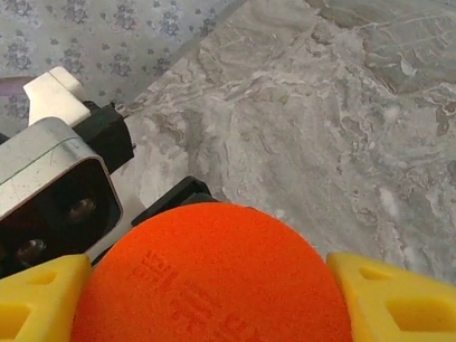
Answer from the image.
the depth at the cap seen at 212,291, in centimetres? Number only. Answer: 7.5
